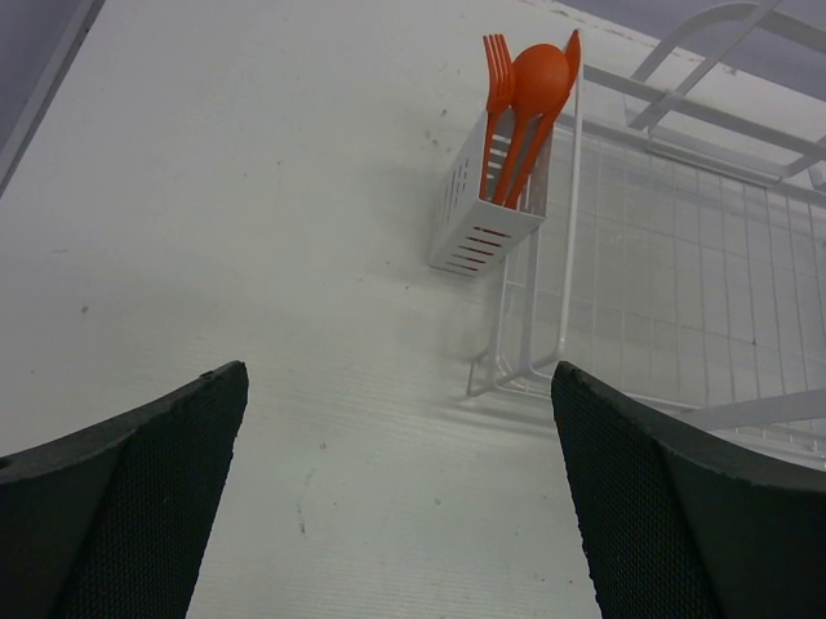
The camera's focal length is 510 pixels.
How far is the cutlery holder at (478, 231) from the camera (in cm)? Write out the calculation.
True span ≈ 12.2 cm
Edge pixels: (482, 274), (505, 114)
Span in the image = √((505 − 482)² + (274 − 114)²) = 162 px
Depth = focal length × true span ÷ span in the image = 510 × 12.2 ÷ 162 = 38.4 cm
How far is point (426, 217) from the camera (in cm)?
43.7
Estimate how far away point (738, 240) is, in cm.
52.0
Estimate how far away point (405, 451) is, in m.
0.372
